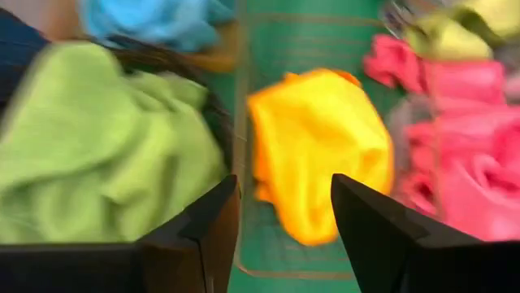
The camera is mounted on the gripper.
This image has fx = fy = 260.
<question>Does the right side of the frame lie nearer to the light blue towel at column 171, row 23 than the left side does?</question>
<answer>no</answer>
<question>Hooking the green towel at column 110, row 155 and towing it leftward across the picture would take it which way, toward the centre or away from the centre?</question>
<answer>away from the centre</answer>
